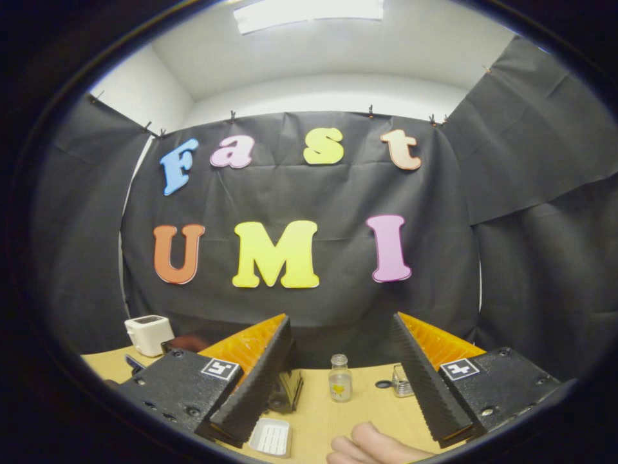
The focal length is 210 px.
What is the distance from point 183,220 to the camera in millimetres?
887

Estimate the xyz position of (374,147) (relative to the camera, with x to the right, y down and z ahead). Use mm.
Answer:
(344, -524, 1006)

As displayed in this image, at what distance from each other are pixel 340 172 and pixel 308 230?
364 mm

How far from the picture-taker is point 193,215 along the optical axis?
89.3 cm

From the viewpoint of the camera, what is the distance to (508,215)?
0.527m

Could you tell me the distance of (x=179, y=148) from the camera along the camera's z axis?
101.3 centimetres

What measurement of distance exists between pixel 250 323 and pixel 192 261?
1.303ft

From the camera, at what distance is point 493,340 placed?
0.494 m

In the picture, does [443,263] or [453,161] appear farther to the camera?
[453,161]

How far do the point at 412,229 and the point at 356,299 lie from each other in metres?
0.421

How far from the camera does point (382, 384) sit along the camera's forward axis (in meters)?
0.477

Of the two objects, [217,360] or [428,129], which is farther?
[428,129]

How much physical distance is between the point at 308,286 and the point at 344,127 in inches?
39.56

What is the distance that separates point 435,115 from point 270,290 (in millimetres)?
1650

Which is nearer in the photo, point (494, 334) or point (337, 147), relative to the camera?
point (494, 334)

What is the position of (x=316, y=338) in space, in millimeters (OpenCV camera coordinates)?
(16, 475, 726)

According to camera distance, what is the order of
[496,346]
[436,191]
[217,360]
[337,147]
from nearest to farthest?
1. [217,360]
2. [496,346]
3. [436,191]
4. [337,147]

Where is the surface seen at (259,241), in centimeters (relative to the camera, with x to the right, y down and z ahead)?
(-21.3, 4.7, 86.5)

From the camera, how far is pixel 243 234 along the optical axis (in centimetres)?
87.2

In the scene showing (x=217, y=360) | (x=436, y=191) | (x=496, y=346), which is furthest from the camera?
(x=436, y=191)

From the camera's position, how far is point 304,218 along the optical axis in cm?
89.8

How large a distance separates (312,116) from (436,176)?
2.750 feet

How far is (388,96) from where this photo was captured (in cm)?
118.3
